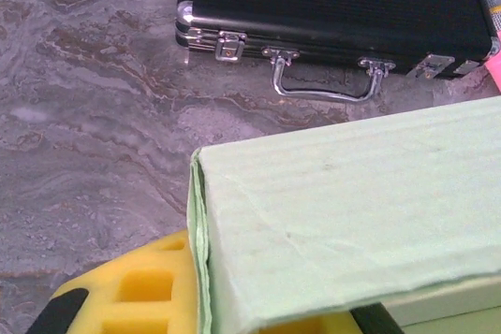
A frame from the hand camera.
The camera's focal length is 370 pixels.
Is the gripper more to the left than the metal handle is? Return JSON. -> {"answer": true}
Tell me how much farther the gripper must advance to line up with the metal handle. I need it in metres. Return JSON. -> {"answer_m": 0.268}
